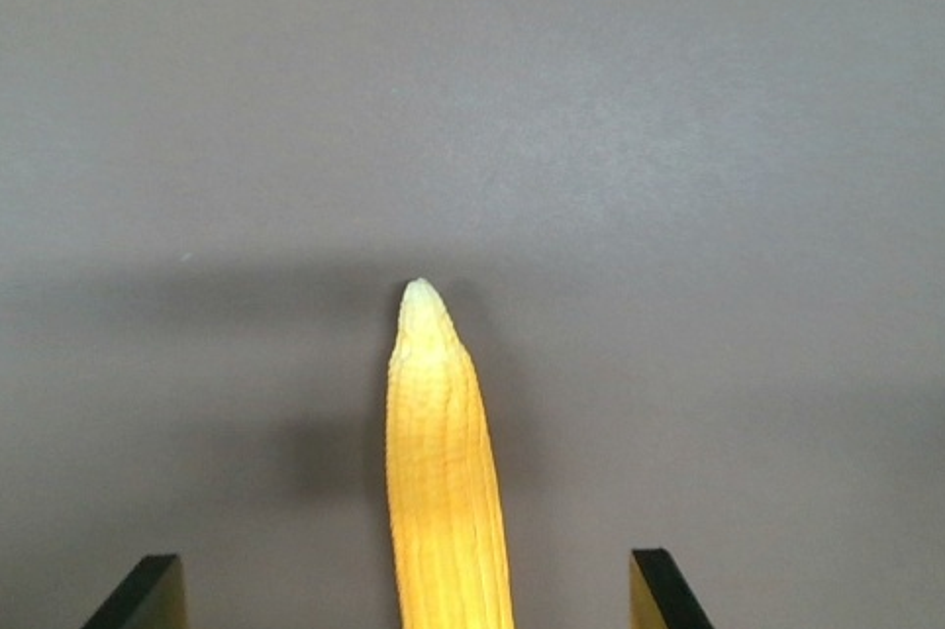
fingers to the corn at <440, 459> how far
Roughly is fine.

about 13 cm

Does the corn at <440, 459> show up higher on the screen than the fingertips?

yes

